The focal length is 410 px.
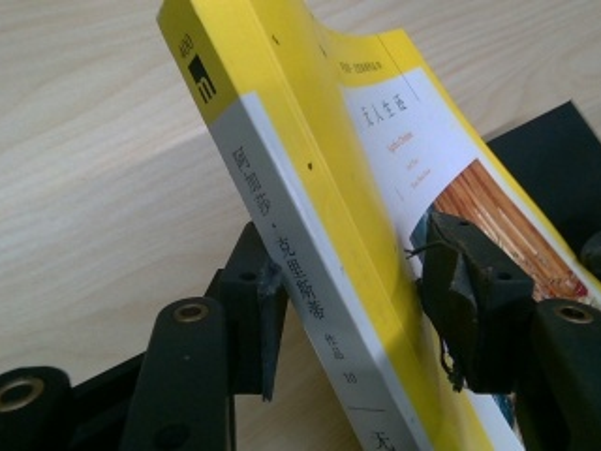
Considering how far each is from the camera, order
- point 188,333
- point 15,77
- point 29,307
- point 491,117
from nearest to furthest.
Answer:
point 188,333 → point 29,307 → point 15,77 → point 491,117

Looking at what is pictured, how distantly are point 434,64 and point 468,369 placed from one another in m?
0.236

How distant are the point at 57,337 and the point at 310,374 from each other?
0.104 meters

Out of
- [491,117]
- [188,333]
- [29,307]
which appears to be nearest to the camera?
[188,333]

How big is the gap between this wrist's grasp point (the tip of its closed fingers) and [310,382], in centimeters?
9.2

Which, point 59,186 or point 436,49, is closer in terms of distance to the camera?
point 59,186

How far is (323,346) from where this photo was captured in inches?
3.33

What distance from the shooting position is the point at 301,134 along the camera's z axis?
80 millimetres

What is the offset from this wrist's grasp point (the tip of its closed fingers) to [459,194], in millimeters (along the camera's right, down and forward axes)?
(49, -20, 49)

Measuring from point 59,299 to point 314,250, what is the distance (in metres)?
0.137

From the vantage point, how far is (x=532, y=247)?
0.168 m

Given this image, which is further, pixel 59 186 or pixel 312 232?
pixel 59 186

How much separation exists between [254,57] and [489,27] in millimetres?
281

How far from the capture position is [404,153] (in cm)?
15.3

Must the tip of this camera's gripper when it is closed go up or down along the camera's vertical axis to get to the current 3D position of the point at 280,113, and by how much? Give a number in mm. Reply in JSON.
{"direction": "up", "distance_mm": 29}

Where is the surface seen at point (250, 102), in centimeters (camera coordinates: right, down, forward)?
(-0.9, -2.3, 7.6)

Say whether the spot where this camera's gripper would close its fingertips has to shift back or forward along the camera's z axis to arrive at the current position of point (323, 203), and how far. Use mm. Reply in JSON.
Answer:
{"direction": "back", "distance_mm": 33}

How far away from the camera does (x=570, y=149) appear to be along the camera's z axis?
21.3 centimetres

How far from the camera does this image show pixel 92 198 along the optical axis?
18.5cm

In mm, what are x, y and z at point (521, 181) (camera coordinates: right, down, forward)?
(112, -22, 201)

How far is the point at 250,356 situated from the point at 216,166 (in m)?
0.141

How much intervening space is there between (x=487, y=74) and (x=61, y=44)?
256mm

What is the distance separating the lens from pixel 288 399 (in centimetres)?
17.5

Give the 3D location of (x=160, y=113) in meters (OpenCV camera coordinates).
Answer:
(-0.070, -0.056, 0.207)

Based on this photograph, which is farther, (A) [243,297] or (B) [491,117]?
(B) [491,117]

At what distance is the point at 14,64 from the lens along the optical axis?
0.199 meters

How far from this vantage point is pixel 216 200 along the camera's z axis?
19.8 centimetres
